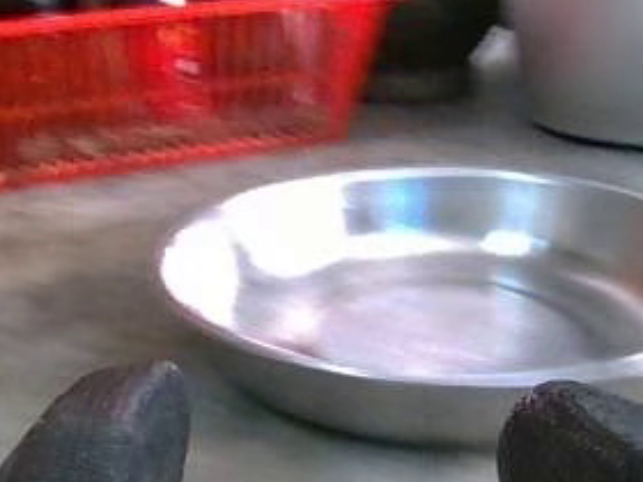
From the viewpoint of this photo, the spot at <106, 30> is 438mm away.
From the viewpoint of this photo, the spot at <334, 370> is 206mm away.
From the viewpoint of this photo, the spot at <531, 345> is 275mm away.
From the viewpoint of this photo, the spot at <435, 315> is 296mm away.
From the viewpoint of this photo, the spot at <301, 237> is 325mm away.
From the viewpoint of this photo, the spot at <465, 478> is 213mm away.
